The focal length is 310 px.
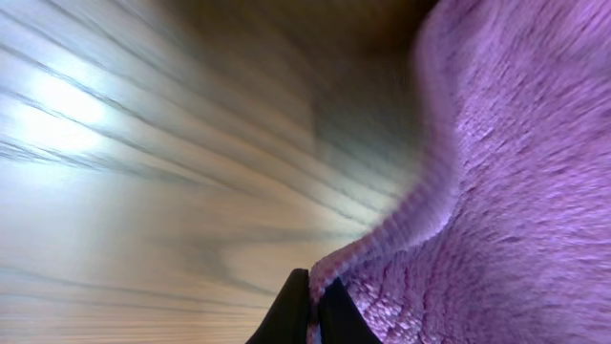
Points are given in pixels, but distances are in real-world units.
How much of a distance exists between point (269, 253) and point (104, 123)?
9.9 cm

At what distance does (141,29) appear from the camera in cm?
7.2

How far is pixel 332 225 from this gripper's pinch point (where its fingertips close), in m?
0.066

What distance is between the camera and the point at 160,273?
14.0cm

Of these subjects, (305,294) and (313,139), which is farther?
(313,139)

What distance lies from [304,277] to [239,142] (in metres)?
0.048

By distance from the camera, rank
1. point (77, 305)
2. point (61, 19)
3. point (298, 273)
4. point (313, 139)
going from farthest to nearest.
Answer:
1. point (77, 305)
2. point (313, 139)
3. point (298, 273)
4. point (61, 19)

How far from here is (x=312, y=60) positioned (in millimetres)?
92

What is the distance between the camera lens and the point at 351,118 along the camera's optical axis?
0.113m

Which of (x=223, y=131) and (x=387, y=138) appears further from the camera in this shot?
(x=387, y=138)

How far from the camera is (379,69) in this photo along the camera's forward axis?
10.2 cm

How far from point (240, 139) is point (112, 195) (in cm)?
4.6

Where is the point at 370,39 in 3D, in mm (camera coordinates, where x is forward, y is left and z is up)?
(93, -19, 40)

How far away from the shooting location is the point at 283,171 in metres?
0.120

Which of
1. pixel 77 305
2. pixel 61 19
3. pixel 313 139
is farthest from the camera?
pixel 77 305

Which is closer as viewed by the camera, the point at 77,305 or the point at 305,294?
the point at 305,294

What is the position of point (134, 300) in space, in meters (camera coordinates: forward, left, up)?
(0.148, 0.084, -0.062)

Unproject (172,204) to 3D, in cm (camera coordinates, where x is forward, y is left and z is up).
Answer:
(11.4, 5.0, -1.2)

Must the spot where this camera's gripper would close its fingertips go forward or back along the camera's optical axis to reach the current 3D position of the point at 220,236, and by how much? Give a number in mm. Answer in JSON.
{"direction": "forward", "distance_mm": 40}

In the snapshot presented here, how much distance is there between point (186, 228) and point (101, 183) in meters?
0.037

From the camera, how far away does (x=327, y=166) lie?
0.416 ft

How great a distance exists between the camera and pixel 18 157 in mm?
83

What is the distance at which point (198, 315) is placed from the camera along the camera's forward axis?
0.590 ft

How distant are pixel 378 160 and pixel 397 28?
5.6 cm

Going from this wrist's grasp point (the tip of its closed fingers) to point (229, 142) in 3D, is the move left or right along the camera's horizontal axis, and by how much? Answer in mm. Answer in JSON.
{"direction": "left", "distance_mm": 25}

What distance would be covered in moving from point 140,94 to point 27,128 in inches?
1.16

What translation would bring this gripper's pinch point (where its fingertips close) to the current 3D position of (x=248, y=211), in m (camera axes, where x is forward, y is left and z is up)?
(0.035, 0.024, 0.018)
